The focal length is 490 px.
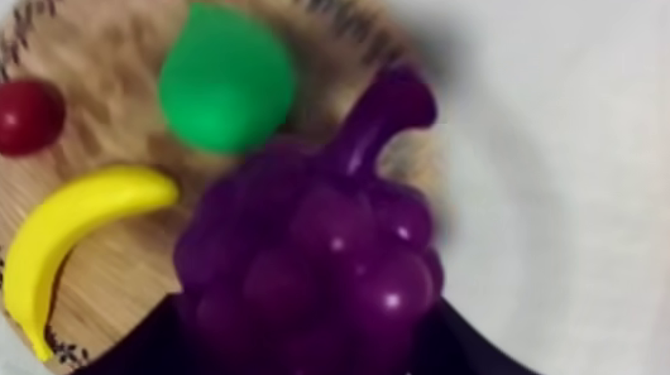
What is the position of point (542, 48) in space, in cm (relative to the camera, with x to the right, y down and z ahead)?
(11.2, -7.5, 24.0)

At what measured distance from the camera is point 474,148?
250mm

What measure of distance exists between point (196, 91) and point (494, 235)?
168 millimetres

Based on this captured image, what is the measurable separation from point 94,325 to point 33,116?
13.3 centimetres

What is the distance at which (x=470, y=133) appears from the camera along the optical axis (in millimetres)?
249

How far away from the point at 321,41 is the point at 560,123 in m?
0.13

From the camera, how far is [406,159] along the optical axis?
0.24 m

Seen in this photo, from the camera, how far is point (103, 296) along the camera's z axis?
0.27 meters

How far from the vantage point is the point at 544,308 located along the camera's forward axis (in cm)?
25.7

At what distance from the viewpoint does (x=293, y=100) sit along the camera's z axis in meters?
0.24

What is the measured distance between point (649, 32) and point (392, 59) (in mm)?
159

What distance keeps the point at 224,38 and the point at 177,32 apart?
0.06 m

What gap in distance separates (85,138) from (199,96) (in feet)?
0.36

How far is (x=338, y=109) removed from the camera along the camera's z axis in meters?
0.24

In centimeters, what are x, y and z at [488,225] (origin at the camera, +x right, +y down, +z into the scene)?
(8.2, 2.0, 25.4)

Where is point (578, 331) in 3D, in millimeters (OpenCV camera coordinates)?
(145, 84, 257)

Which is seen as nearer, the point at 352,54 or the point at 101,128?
the point at 352,54

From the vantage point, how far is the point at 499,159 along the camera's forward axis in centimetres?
25.0

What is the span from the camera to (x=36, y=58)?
258 mm
